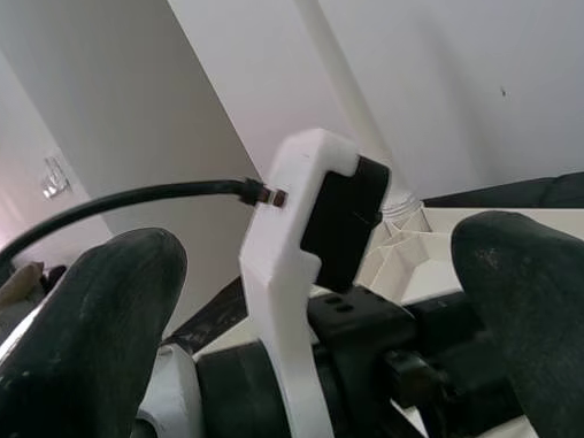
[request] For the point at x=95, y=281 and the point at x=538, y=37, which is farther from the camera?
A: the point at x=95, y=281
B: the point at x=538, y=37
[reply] B
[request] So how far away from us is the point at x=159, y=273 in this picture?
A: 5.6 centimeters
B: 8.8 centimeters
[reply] B
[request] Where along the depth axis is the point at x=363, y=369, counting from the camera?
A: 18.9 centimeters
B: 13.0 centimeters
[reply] B
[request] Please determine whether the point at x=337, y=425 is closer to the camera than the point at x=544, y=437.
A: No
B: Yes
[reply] A
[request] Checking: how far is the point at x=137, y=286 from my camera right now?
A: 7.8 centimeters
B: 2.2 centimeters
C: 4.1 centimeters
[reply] A
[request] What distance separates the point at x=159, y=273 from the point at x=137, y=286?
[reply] 1.0 centimeters.
